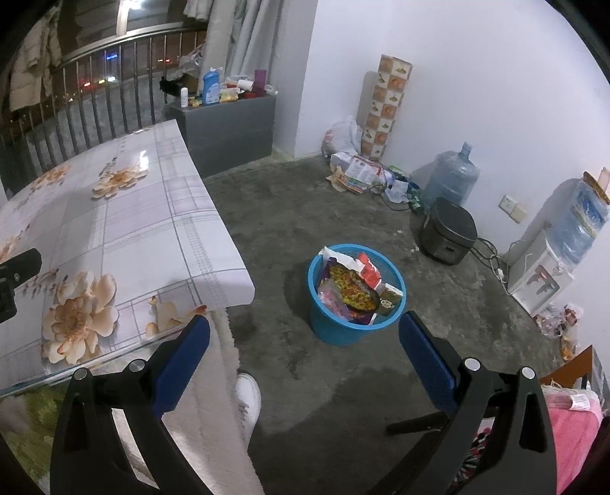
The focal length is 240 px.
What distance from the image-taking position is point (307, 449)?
1.529 ft

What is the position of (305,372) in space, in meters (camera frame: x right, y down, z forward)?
(0.008, 0.348, 0.612)

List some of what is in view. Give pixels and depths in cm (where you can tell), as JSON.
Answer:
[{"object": "round blue plastic bin", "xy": [324, 328]}, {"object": "crumpled wrapper trash", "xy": [353, 288], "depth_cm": 54.9}]

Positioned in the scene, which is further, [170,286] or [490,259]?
[490,259]

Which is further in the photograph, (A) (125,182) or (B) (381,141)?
(B) (381,141)

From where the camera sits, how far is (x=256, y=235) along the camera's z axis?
0.937 meters

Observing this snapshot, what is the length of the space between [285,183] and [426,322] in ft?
3.125

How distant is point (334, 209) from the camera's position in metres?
1.117

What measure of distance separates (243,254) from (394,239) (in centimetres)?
67.3

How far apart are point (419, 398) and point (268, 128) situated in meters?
1.494

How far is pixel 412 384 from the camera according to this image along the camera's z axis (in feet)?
1.975

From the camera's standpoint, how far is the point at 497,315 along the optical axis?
0.802 meters

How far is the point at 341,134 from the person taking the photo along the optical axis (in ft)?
4.508

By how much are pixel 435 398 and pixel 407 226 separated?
3.862 feet

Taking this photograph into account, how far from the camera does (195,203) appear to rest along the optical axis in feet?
0.937

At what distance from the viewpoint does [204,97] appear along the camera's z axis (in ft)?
2.936

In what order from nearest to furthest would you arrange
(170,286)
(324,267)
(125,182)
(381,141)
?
(170,286) → (125,182) → (324,267) → (381,141)

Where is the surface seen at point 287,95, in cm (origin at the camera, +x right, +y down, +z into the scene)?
(-9.2, -94.9, 120.4)
